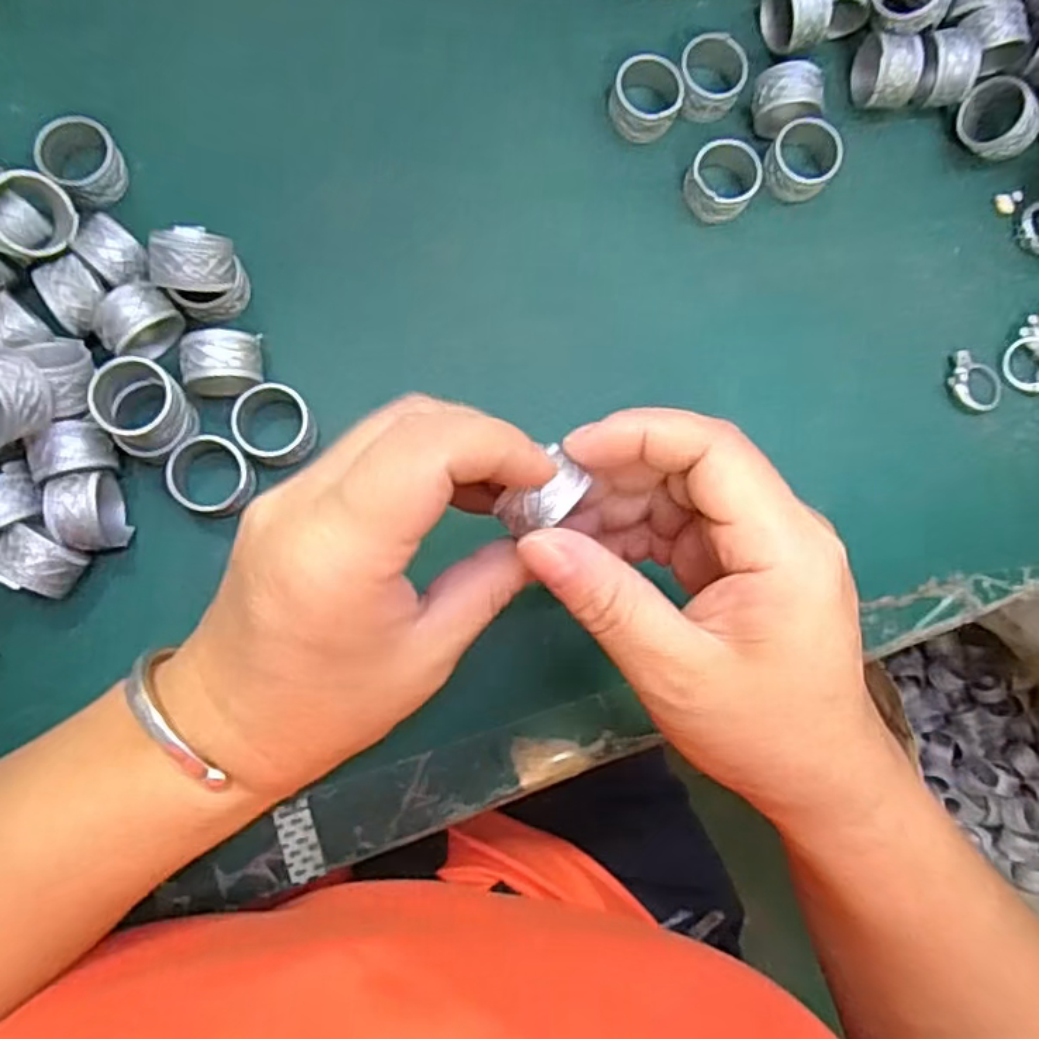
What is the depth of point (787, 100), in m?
0.318
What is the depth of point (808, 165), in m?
0.324
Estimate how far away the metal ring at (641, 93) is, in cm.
32.7
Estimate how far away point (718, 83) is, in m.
0.324
